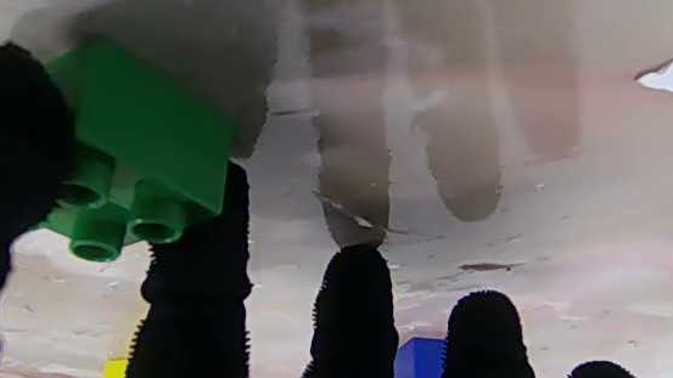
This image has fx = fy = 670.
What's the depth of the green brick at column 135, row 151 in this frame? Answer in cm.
10.5 centimetres
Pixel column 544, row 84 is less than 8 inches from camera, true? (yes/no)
Yes
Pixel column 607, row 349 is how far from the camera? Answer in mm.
266 millimetres
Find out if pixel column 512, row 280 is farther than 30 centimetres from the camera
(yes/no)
No
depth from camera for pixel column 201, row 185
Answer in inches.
4.6 inches
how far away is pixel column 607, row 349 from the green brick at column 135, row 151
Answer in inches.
8.7 inches
